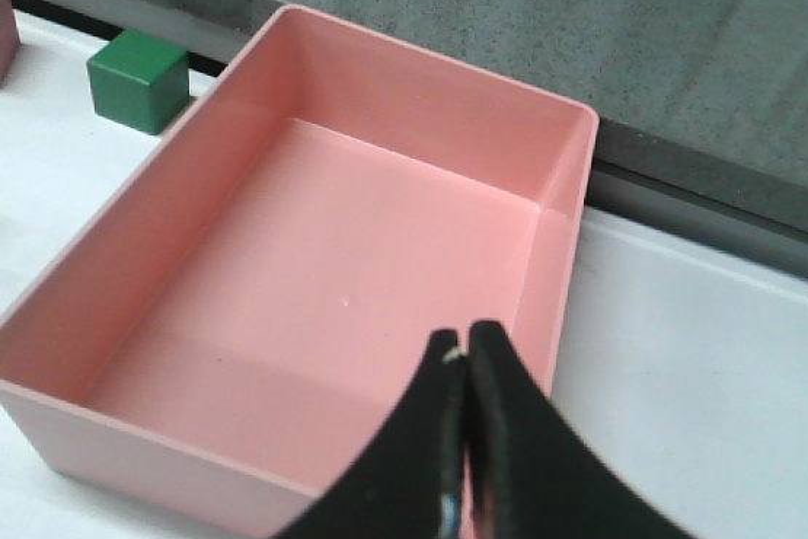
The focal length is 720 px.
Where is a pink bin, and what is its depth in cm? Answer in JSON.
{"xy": [367, 193], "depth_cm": 53.6}
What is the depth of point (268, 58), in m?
0.496
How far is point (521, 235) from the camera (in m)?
0.547
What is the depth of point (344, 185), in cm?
53.6
